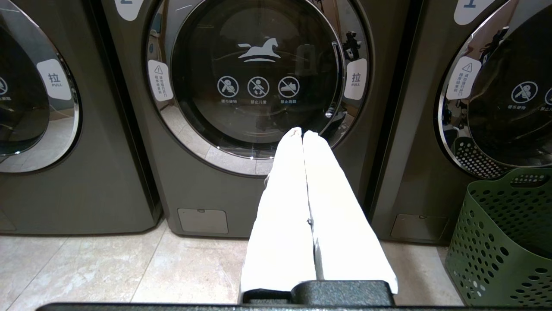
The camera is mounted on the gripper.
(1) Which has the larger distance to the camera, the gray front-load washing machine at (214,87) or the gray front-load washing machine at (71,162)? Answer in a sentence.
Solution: I think the gray front-load washing machine at (71,162).
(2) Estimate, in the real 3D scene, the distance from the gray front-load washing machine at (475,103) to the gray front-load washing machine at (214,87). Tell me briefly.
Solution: Roughly 62.7 centimeters.
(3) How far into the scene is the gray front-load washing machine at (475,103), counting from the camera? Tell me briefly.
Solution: Around 67.2 centimeters.
